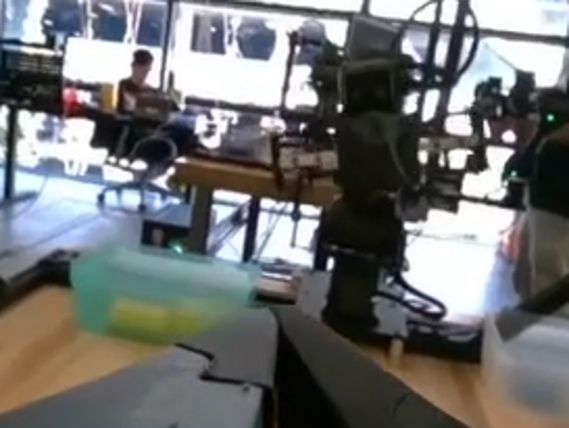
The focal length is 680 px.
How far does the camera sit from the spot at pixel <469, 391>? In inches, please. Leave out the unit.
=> 26.8
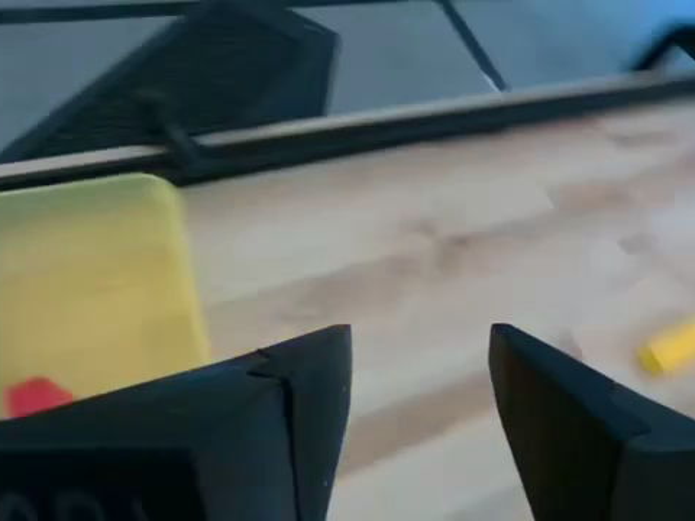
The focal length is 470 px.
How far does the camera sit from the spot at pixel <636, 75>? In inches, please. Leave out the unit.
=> 19.9
